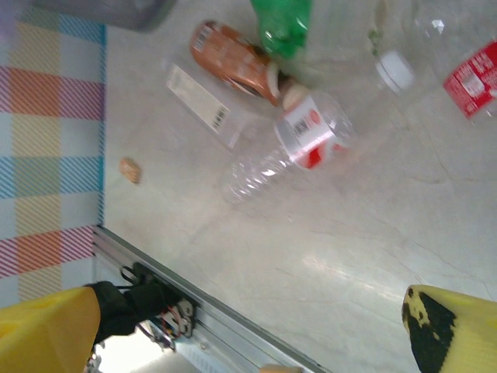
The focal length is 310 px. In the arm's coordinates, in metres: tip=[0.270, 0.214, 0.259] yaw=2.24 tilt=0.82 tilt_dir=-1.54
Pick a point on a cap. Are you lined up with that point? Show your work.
Cap: at (394, 69)
Going straight down, the gripper lands at: (422, 221)
Gap right in the image ~ -0.009 m
Gap up in the image ~ 0.124 m
Image right, in the arm's axes = (cos(yaw), sin(yaw)) = (cos(2.24), sin(2.24)) = (-0.620, 0.784)
Image up, in the arm's axes = (-sin(yaw), cos(yaw)) = (-0.784, -0.620)
Move = gap right * image right + gap up * image up = -0.009 * (-0.620, 0.784) + 0.124 * (-0.784, -0.620) = (-0.092, -0.084) m
New position = tip + move = (0.270, 0.214) + (-0.092, -0.084) = (0.178, 0.130) m
Length of the move = sqrt((-0.092)**2 + (-0.084)**2) = 0.125 m
Lined up (within 0.02 m)? 0.125 >= 0.02, so no
